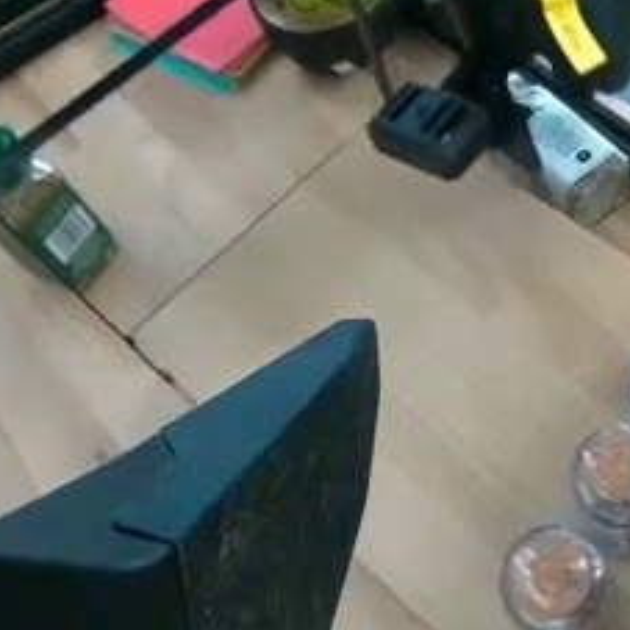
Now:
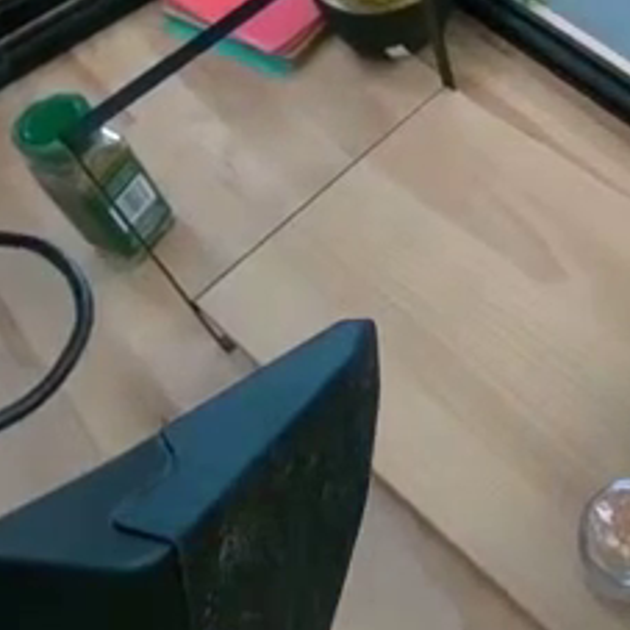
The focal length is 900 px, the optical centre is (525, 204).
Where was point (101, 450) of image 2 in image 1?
[39, 490]
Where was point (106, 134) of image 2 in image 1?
[37, 166]
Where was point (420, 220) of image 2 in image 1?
[358, 247]
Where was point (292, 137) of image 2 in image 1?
[237, 159]
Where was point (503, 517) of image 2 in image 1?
[435, 558]
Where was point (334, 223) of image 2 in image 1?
[271, 252]
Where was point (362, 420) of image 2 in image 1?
on the gripper
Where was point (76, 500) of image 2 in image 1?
on the gripper
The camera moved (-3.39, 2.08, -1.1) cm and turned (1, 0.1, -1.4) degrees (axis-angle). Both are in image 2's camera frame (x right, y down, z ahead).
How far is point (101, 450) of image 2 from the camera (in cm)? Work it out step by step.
In image 1: (39, 490)
Lens distortion: small
Without the rotation = (39, 490) rotated by (-1, -0.1, 1.4) degrees = (27, 496)
Parallax in x = 27 - 101 = -74 px
Pixels from centre = 27 - 525 = -498 px
Depth = (focal length · move right - pixels from centre · move ahead) / parallax = (900 · (-3.39) - (-498) · (-1.1)) / (-74) = (-3051 - 547.8) / (-74) = -3598.8 / (-74) = 48.6 cm
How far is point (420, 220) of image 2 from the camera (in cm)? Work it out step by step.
In image 1: (358, 247)
Lens distortion: small
Without the rotation = (358, 247) rotated by (-1, -0.1, 1.4) degrees = (355, 259)
Parallax in x = 355 - 420 = -65 px
Pixels from centre = 355 - 525 = -170 px
Depth = (focal length · move right - pixels from centre · move ahead) / parallax = (900 · (-3.39) - (-170) · (-1.1)) / (-65) = (-3051 - 187) / (-65) = -3238 / (-65) = 49.8 cm
